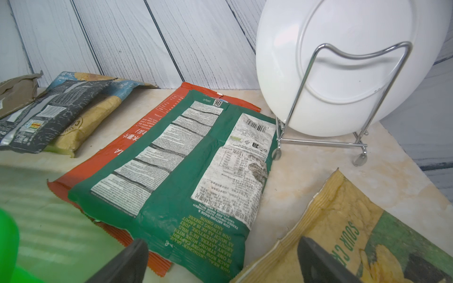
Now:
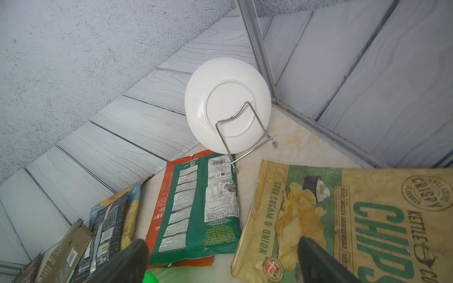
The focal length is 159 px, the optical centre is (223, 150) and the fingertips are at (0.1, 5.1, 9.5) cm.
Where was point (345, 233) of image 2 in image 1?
out of view
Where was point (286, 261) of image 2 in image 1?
out of view
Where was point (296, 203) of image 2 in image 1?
out of view
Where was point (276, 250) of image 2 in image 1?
out of view
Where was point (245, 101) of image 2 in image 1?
[406, 41]
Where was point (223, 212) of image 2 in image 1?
[230, 204]
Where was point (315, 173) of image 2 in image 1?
[436, 263]
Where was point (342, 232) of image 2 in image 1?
out of view
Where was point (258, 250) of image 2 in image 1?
out of view
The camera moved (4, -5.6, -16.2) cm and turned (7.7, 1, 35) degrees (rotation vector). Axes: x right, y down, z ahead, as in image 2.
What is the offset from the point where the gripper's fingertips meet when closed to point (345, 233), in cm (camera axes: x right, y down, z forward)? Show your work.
Match in image 1: out of view, so can't triangulate
Depth ~ 22.8 cm
Right of the camera ~ 17.6 cm
Down from the camera ~ 11.1 cm
From the fingertips = (right, down, depth) - fingertips = (17.6, 11.1, 22.8) - (0.1, 5.1, 9.5) = (17.5, 6.0, 13.3) cm
Between the fingers? no
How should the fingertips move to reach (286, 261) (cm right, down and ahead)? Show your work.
Match in image 1: out of view, so can't triangulate
Depth ~ 23.8 cm
Right of the camera ~ 9.4 cm
Down from the camera ~ 15.5 cm
From the fingertips = (right, down, depth) - fingertips = (9.4, 15.5, 23.8) - (0.1, 5.1, 9.5) = (9.3, 10.4, 14.3) cm
Between the fingers? no
